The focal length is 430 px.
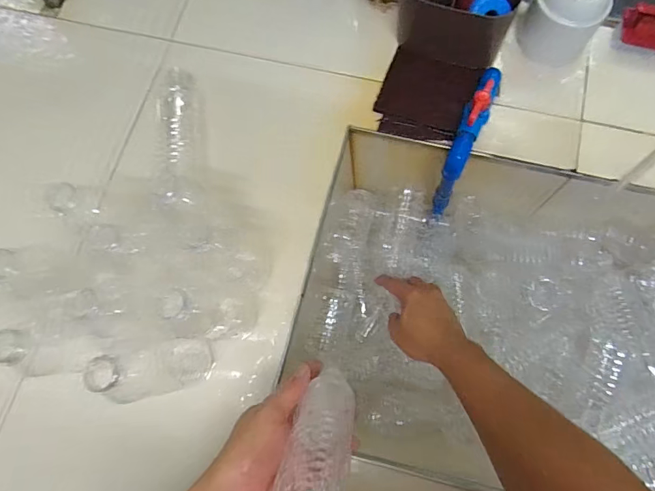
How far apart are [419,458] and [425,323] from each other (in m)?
0.198

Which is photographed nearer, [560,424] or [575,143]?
[560,424]

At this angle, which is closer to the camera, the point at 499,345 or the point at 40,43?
the point at 499,345

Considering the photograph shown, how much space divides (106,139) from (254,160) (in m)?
0.311

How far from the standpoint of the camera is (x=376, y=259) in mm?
678

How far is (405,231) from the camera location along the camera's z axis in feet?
2.163

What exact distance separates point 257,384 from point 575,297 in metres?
0.494

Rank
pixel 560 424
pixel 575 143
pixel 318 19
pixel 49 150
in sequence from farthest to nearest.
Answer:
pixel 49 150 > pixel 318 19 > pixel 575 143 > pixel 560 424

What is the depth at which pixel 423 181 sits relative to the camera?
2.163 ft

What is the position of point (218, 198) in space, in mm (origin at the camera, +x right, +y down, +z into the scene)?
(-141, -64, 581)

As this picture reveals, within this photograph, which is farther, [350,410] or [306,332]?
[306,332]

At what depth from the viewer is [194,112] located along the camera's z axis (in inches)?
23.35

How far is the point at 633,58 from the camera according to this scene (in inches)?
22.46

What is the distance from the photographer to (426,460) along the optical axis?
573 millimetres

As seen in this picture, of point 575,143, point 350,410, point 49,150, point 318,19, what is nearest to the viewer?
point 350,410

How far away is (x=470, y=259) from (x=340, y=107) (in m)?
0.340

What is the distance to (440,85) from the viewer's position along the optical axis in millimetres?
562

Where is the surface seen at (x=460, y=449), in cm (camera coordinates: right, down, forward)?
(18.1, 27.1, 57.9)

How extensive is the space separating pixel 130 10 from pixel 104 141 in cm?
21.5

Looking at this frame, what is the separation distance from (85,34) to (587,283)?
886 millimetres

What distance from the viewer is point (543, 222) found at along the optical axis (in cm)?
67.7

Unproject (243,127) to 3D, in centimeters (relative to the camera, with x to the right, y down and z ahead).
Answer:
(-11.4, -16.5, 60.0)

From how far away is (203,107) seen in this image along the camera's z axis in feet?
1.956
